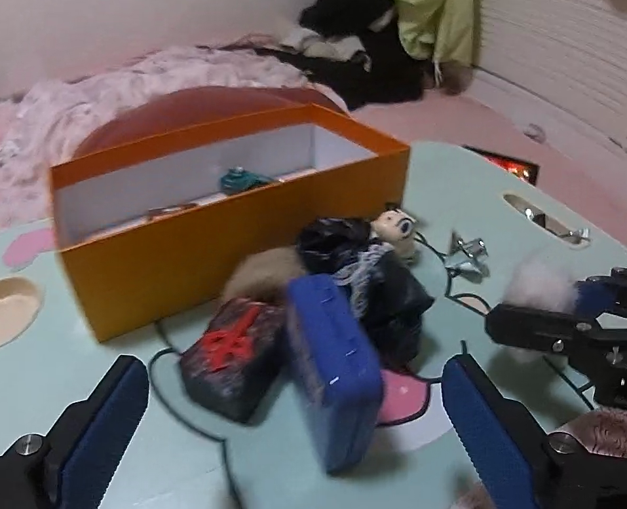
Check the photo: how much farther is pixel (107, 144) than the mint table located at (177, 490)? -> 216 millimetres
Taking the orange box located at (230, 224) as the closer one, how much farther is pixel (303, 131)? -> 144 millimetres
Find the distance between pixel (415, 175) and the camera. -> 394 millimetres
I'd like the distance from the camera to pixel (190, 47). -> 1202 millimetres
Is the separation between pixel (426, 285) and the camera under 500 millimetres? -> yes
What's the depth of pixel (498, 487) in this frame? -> 72 millimetres
